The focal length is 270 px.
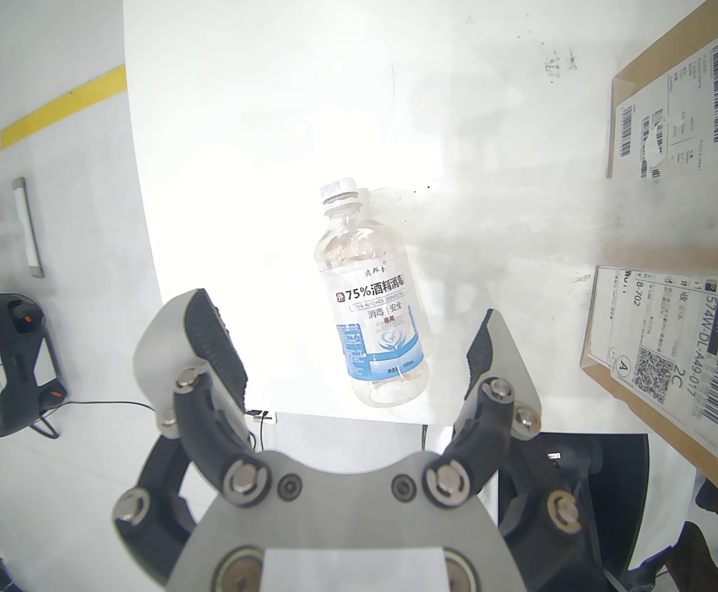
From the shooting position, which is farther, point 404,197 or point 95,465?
point 95,465

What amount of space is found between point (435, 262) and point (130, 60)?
380 mm

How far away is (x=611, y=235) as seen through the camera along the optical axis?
19.8 cm

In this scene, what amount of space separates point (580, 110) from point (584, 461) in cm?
76.6

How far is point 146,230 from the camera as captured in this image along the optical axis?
1.01 meters

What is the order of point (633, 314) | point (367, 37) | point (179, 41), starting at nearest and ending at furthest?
point (633, 314), point (367, 37), point (179, 41)

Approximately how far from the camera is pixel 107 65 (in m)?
0.90

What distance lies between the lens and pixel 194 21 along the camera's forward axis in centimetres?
23.3

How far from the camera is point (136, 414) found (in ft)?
4.08

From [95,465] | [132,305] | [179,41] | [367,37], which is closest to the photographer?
[367,37]

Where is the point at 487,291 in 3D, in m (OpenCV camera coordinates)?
(0.121, -0.006, 0.233)

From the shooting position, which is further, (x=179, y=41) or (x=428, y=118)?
(x=179, y=41)

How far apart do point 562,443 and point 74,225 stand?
188.9cm

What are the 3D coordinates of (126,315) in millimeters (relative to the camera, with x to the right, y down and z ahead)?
(-972, 74, 1124)

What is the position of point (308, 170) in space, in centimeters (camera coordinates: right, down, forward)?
(-3.7, -11.7, 24.3)

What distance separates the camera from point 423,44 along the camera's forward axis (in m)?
0.20

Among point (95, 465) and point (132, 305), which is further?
point (95, 465)

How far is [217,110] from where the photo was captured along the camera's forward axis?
9.74 inches

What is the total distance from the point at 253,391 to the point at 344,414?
11.0 centimetres

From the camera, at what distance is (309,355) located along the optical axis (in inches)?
11.15

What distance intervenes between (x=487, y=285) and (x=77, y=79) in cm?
165.4

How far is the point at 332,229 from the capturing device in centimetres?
20.2

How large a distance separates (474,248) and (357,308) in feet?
0.39
